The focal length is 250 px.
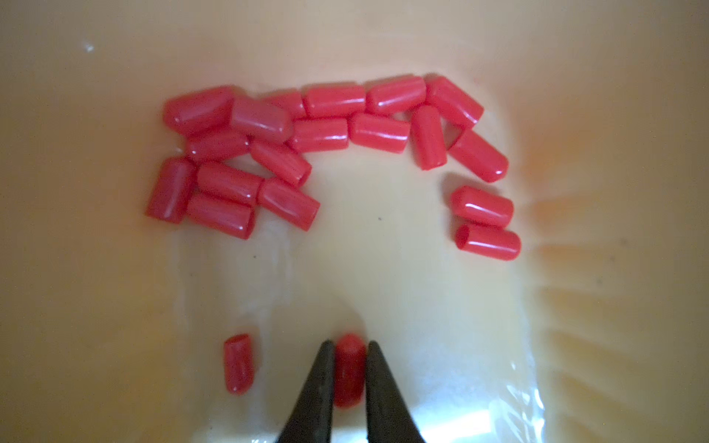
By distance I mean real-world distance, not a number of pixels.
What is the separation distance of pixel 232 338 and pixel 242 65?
0.299 ft

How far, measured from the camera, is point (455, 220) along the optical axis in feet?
0.34

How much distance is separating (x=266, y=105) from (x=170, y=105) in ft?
0.10

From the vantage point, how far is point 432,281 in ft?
0.33

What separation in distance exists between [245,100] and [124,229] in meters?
0.06

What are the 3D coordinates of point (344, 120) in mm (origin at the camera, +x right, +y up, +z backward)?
(-3, 34, -93)

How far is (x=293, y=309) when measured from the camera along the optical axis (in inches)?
3.83

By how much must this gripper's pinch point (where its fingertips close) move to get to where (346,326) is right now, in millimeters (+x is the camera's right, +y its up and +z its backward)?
(-2, 10, -3)

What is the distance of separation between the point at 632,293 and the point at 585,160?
0.04 m

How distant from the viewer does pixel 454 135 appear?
4.00 inches

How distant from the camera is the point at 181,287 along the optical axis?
0.304ft

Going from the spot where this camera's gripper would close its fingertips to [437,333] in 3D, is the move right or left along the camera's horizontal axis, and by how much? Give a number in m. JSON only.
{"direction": "right", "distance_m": 0.034}

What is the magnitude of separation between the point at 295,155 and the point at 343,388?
8.2 cm

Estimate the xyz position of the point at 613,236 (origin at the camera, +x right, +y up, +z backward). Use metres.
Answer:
(0.075, -0.005, -0.071)

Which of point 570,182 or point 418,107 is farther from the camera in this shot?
point 418,107

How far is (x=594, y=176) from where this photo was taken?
73mm

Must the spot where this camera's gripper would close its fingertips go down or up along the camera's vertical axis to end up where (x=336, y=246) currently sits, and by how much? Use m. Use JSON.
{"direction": "up", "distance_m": 0.039}

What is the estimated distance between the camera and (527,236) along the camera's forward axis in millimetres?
98

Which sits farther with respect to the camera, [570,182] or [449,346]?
[449,346]

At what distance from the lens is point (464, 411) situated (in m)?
0.10

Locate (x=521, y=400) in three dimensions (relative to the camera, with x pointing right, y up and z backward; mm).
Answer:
(69, -69, -100)

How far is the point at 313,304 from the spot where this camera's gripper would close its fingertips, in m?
0.02

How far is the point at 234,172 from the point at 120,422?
76 mm

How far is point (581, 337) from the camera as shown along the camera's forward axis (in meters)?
0.09
